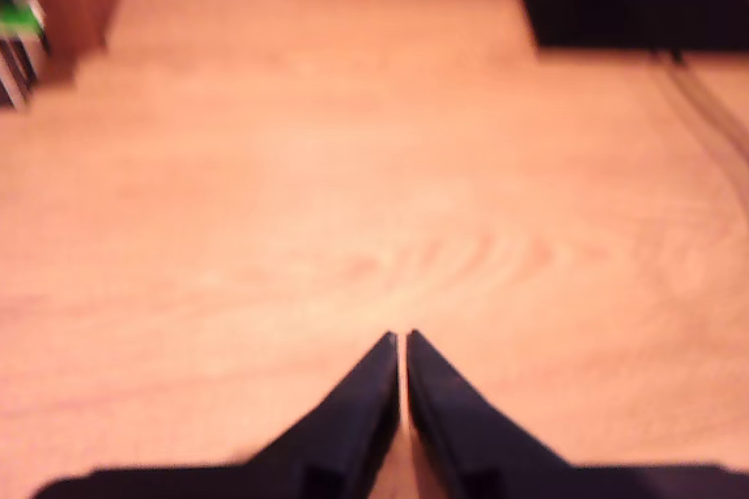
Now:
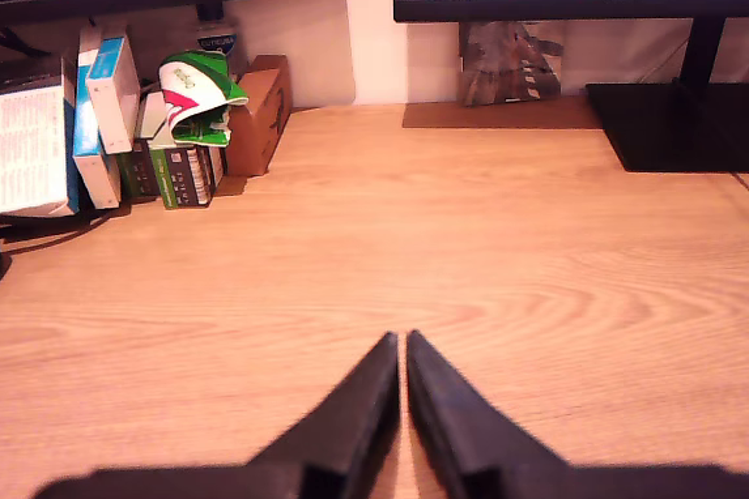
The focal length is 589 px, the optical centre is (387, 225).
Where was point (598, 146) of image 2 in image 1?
[510, 16]
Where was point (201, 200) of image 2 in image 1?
[16, 103]
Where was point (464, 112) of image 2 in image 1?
out of view
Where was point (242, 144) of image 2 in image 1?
[64, 18]
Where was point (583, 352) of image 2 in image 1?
[481, 314]
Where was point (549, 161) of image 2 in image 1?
[455, 41]
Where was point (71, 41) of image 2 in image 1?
out of view
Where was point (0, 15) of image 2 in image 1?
out of view
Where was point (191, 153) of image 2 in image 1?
out of view
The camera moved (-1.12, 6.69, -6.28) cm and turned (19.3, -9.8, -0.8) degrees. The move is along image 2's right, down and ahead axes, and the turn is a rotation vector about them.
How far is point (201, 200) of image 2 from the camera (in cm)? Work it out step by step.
Match in image 1: (16, 103)
Lens distortion: small
Corrected for the turn = (16, 103) rotated by (-19.3, 9.8, 0.8) degrees = (148, 302)
Shift in y = 302 - 200 = 102 px
Pixels from centre = 302 - 225 = 77 px
Depth = (focal length * move down - pixels from centre * move ahead) / shift = (589 * 6.69 - 77 * (-6.28)) / 102 = (3940.41 - (-483.56)) / 102 = 4423.97 / 102 = 43.4 cm
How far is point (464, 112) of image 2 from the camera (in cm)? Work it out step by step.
Match in image 1: out of view, so can't triangulate
Depth ≈ 58.3 cm
